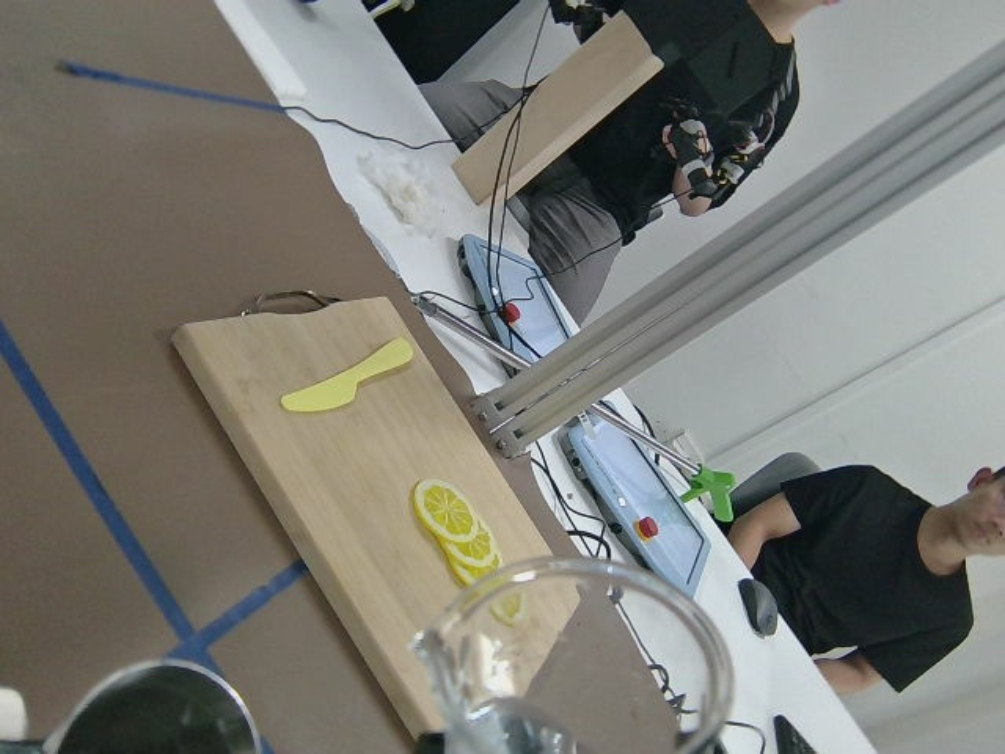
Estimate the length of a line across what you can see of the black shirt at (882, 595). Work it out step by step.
Physical span: about 49.4 cm
Edge pixels: (798, 479), (932, 665)
Span in pixels = sqrt((932 - 798)^2 + (665 - 479)^2) = 229 px
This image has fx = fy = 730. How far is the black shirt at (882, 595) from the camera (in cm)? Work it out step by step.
Distance from the camera = focal length * physical span / span in pixels = 730 * 49.4 / 229 = 157.5 cm
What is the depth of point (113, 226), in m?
0.491
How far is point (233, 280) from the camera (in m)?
0.554
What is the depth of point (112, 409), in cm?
41.5
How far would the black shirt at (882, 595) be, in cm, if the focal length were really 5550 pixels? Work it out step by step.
Distance from the camera = focal length * physical span / span in pixels = 5550 * 49.4 / 229 = 1197.2 cm
